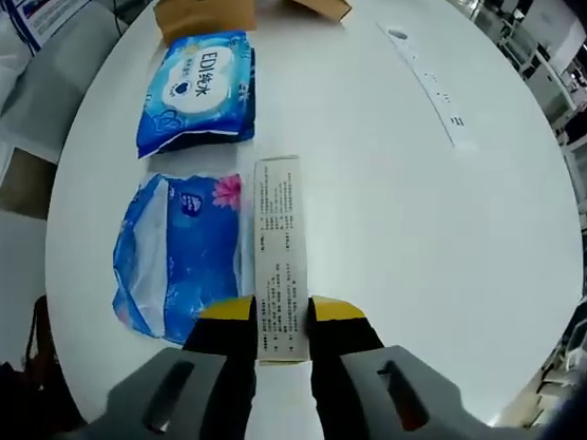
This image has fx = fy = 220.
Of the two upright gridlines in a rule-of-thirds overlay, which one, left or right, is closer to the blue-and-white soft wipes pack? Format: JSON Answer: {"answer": "left"}
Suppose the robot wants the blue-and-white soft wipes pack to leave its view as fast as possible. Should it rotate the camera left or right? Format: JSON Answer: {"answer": "right"}
